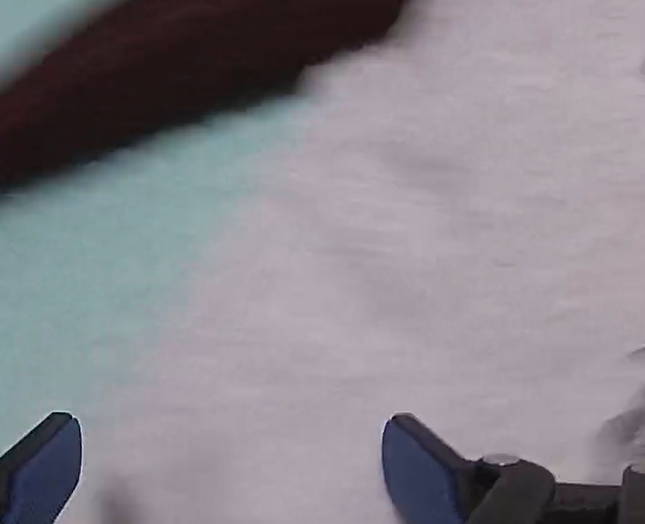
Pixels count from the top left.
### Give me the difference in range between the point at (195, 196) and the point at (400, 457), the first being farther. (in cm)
10.3 centimeters

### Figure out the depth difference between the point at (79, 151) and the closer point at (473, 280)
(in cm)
8.5 centimeters

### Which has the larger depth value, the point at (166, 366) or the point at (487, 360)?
The point at (166, 366)

